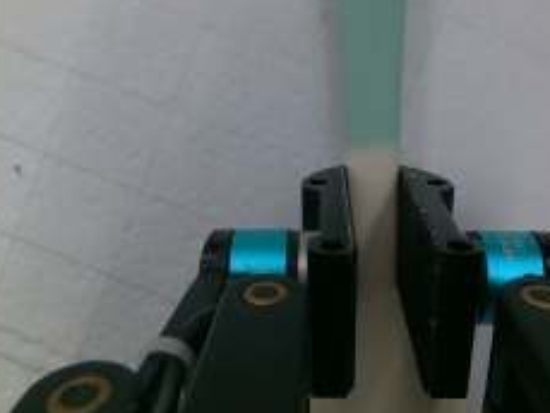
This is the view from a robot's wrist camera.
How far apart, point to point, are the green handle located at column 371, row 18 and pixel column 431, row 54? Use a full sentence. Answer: The green handle located at column 371, row 18 and pixel column 431, row 54 are 1.5 cm apart.
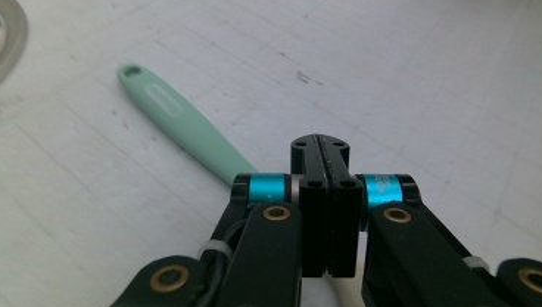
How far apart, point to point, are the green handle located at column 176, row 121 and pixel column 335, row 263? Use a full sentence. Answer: The green handle located at column 176, row 121 and pixel column 335, row 263 are 9.9 cm apart.
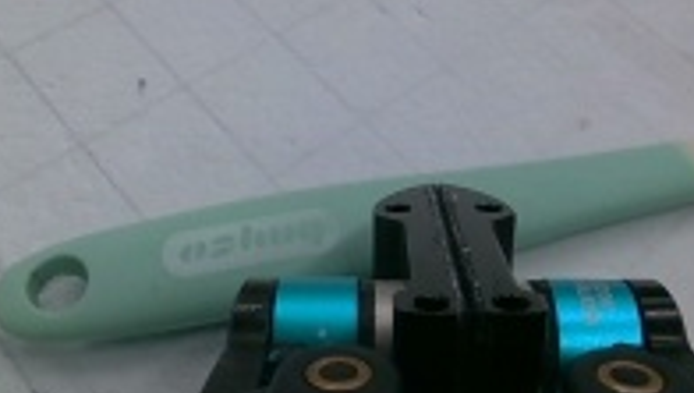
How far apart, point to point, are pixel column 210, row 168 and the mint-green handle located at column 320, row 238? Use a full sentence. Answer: Pixel column 210, row 168 and the mint-green handle located at column 320, row 238 are 3.1 cm apart.
